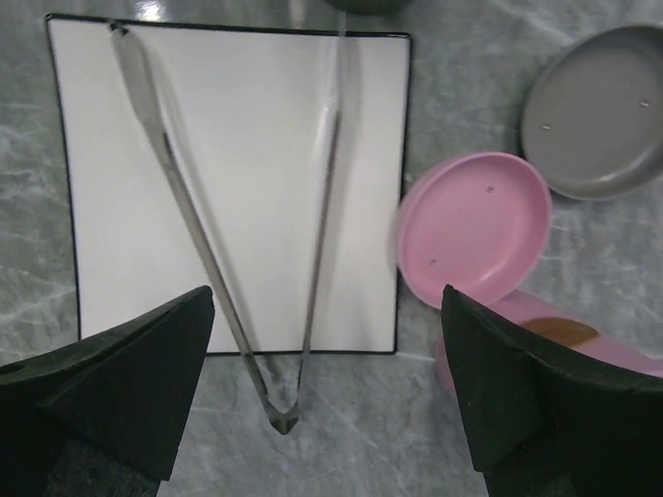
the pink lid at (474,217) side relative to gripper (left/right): right
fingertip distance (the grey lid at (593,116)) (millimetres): 265
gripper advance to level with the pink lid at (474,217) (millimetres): 123
